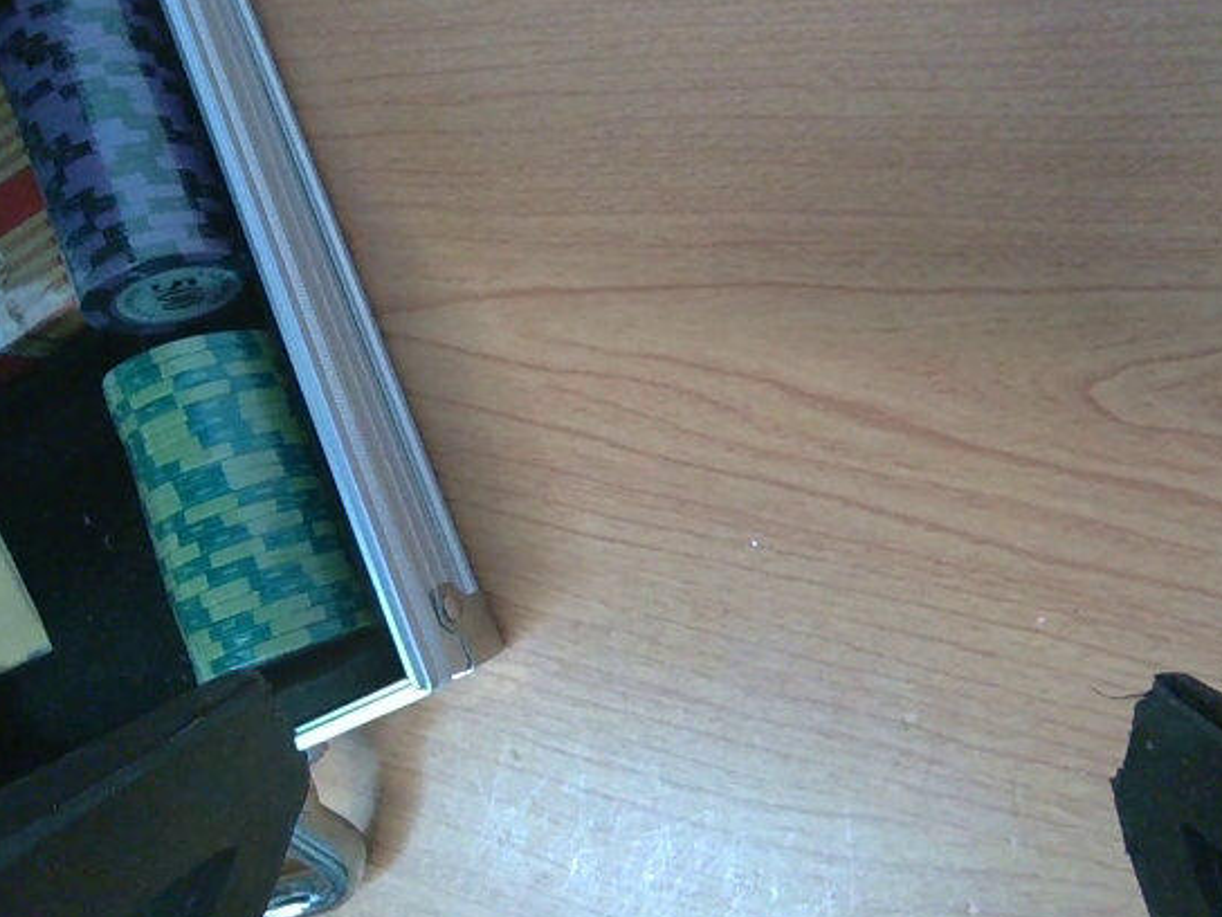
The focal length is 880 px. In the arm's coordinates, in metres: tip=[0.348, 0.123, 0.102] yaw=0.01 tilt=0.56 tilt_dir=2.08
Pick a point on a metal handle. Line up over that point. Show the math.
Metal handle: pixel (326, 846)
Where the gripper would land: (832, 588)
Gap right in the picture ≈ -0.111 m
Gap up in the picture ≈ -0.062 m
Picture right, in the arm's axes = (cos(yaw), sin(yaw)) = (cos(0.01), sin(0.01)) = (1.000, 0.010)
Picture up, in the arm's axes = (-sin(yaw), cos(yaw)) = (-0.010, 1.000)
Move = gap right * picture right + gap up * picture up = -0.111 * (1.000, 0.010) + (-0.062) * (-0.010, 1.000) = (-0.110, -0.063) m
New position = tip + move = (0.348, 0.123) + (-0.110, -0.063) = (0.238, 0.060) m
Length of the move = sqrt((-0.110)^2 + (-0.063)^2) = 0.127 m
Lined up before the move (within 0.02 m)? 0.127 >= 0.02, so no
